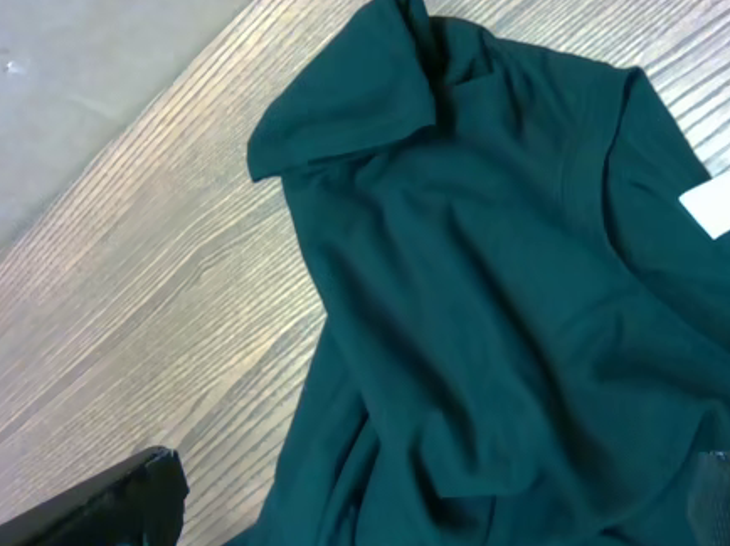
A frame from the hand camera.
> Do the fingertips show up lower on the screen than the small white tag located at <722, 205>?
Yes.
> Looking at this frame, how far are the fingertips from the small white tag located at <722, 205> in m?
Approx. 0.255m.
